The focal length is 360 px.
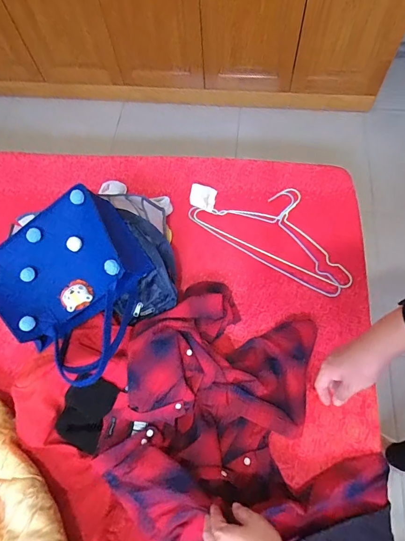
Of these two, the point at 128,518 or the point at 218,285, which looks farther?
the point at 218,285

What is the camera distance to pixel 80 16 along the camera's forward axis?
1516mm

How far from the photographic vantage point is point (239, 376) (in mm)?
740

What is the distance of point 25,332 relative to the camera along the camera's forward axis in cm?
68.9

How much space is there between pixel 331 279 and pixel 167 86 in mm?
1438

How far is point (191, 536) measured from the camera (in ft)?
1.850

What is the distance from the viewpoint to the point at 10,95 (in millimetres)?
1996

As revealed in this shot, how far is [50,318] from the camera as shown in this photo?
71.2 centimetres

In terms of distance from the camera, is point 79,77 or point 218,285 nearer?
point 218,285

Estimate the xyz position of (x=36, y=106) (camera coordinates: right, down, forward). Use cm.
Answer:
(-94.7, -93.3, 204.6)

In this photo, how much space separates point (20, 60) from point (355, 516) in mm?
2179

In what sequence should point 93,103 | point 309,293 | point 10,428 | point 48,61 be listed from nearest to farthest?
point 10,428 → point 309,293 → point 48,61 → point 93,103

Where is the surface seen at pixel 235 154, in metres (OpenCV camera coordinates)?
(0.186, -0.639, 1.966)

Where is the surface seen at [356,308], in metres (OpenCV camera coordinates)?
(0.367, 0.089, 0.846)

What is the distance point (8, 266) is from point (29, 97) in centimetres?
167.2

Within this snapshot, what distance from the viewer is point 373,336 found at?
515mm

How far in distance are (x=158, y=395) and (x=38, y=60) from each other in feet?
5.866

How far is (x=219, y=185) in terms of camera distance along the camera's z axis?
1024 mm

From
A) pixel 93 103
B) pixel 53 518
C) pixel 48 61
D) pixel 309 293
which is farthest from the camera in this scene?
pixel 93 103

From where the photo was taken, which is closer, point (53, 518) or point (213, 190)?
point (53, 518)

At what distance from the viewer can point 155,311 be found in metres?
0.784

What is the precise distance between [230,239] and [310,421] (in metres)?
0.474

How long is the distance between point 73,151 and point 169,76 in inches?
25.35
